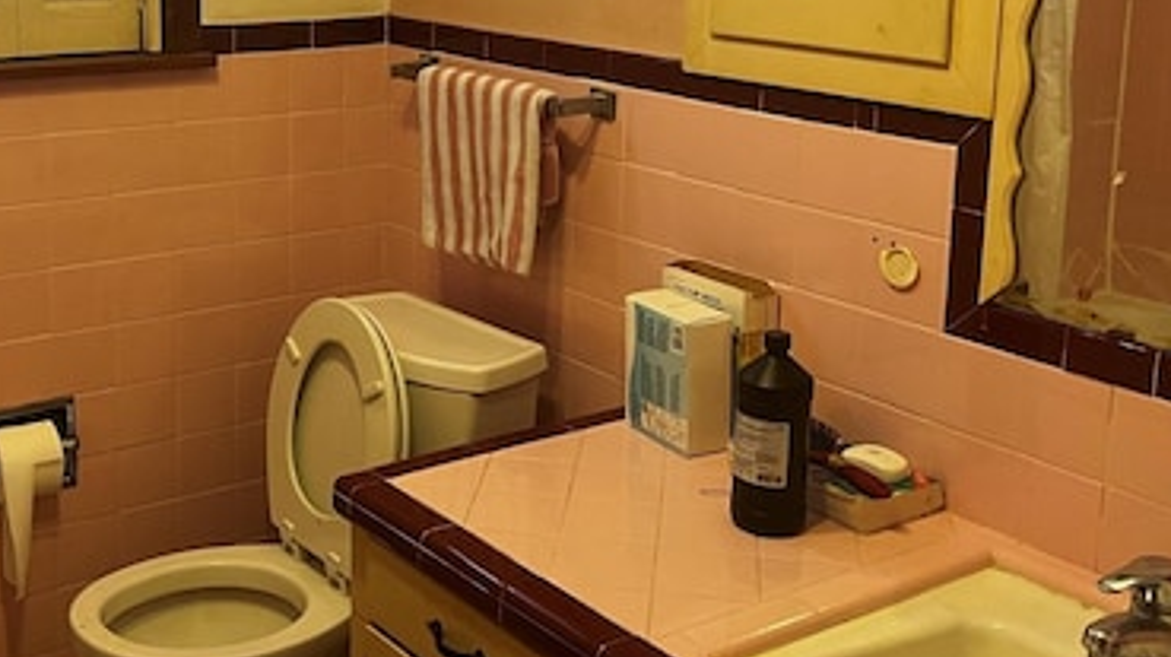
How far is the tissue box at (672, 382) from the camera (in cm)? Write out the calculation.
Endpoints: (680, 292), (679, 454)
Physical size ≈ 21.4 cm
Apparent size = sqrt((680 - 679)^2 + (454 - 292)^2) = 162 px
Focal length ≈ 1510 px
Depth = focal length * physical size / apparent size = 1510 * 21.4 / 162 = 199.5 cm
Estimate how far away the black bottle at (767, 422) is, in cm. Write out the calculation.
Endpoints: (778, 329), (768, 538)
Physical size ≈ 24.2 cm
Apparent size = sqrt((778 - 768)^2 + (538 - 329)^2) = 209 px
Depth = focal length * physical size / apparent size = 1510 * 24.2 / 209 = 174.8 cm
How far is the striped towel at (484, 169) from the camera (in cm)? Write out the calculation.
Endpoints: (484, 71), (484, 264)
Physical size ≈ 31.2 cm
Apparent size = 264 - 71 = 193 px
Depth = focal length * physical size / apparent size = 1510 * 31.2 / 193 = 244.1 cm
